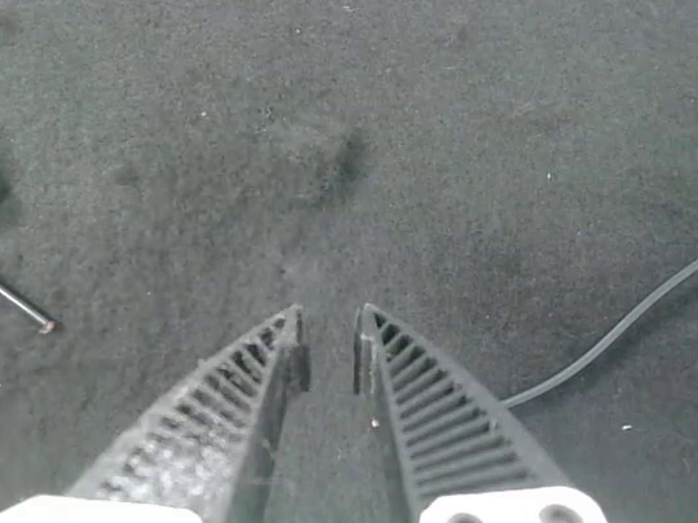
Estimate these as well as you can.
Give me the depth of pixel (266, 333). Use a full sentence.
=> The camera is separated from pixel (266, 333) by 12.0 cm.
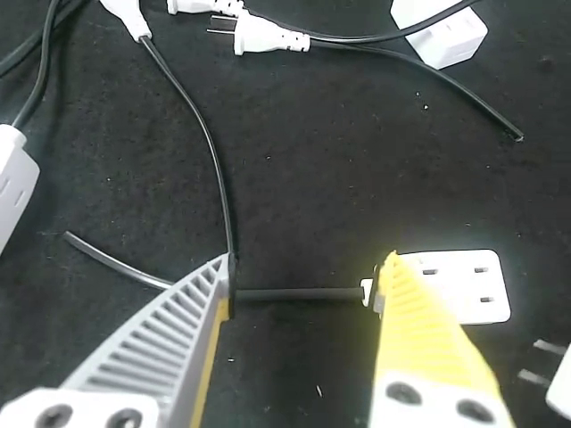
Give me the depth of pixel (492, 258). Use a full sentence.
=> The camera is separated from pixel (492, 258) by 16.8 cm.
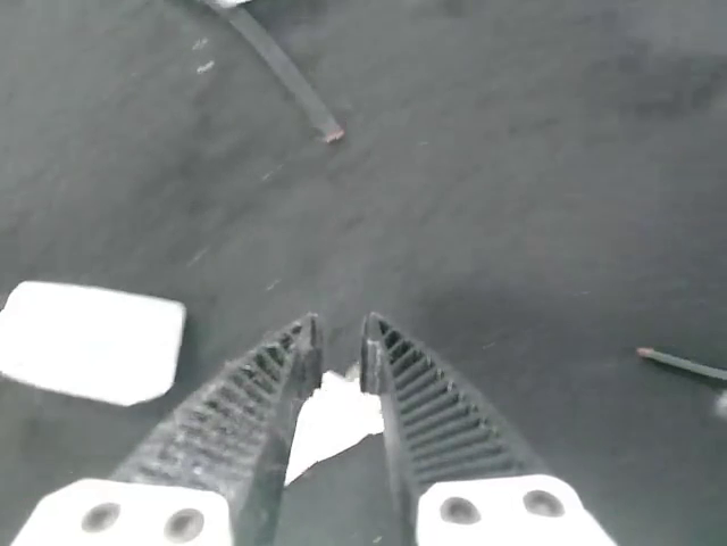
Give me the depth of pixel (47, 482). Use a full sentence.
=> The camera is separated from pixel (47, 482) by 16.8 cm.
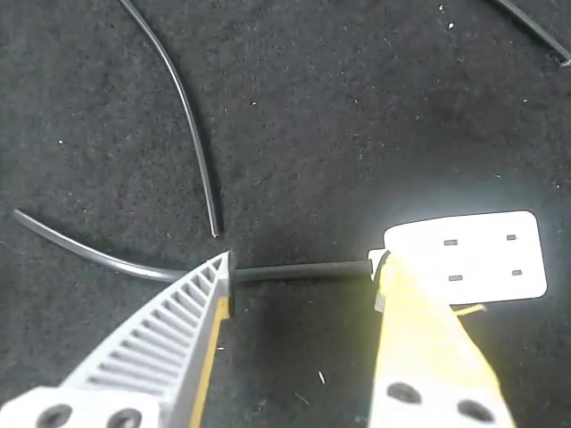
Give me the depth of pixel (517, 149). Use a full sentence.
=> The camera is separated from pixel (517, 149) by 16.4 cm.
